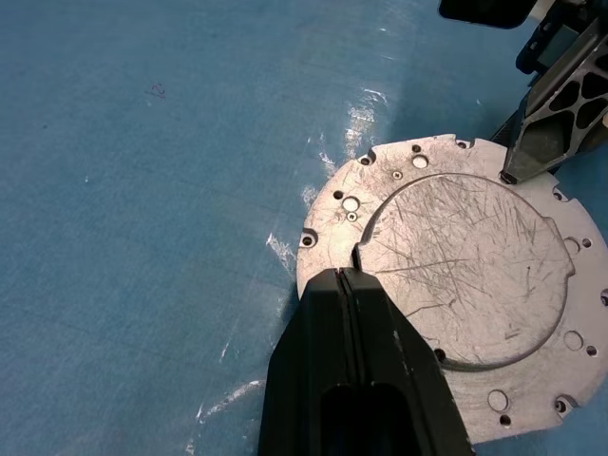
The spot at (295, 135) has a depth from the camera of 0.196 meters.
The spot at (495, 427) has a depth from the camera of 0.093 meters.
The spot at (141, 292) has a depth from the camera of 0.149 meters.
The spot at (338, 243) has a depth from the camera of 0.116 meters.
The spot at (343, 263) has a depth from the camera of 0.113 meters.
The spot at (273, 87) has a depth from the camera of 0.212 meters.
